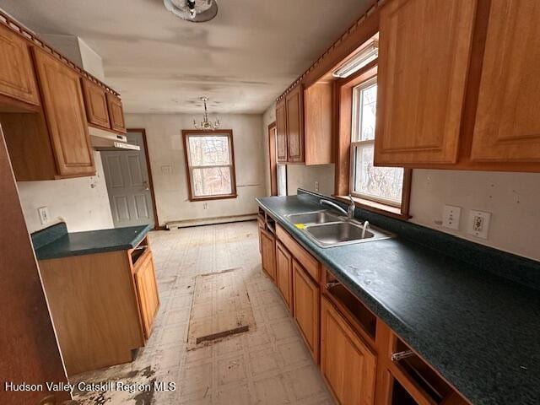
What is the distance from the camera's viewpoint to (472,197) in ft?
3.47

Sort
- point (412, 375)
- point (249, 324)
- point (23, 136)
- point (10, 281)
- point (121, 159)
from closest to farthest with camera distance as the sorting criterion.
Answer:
point (10, 281) → point (412, 375) → point (23, 136) → point (249, 324) → point (121, 159)

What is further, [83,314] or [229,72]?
[229,72]

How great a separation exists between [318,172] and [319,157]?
1.66ft

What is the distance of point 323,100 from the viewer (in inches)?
83.0

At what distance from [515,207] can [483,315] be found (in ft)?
1.61

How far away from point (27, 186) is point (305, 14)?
7.51 ft

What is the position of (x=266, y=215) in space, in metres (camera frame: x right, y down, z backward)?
(-0.04, 0.15, -2.60)

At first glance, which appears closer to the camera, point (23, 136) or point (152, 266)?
point (23, 136)

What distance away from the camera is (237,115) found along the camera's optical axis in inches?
196

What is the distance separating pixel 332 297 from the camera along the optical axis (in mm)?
1221

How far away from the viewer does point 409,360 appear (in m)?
0.86

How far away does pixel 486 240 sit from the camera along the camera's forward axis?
1.01 m

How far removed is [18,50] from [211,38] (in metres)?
1.22

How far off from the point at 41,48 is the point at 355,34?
5.99 feet

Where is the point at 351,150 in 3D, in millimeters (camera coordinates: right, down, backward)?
(794, -506, -2168)

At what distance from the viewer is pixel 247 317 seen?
2.09m

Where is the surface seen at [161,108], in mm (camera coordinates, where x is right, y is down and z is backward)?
(-2037, -1768, -4176)

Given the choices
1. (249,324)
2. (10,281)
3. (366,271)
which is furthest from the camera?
(249,324)

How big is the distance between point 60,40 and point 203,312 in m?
2.64

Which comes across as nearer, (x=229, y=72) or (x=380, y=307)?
(x=380, y=307)

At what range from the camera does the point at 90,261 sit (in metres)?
1.51

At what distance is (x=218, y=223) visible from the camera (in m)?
5.19
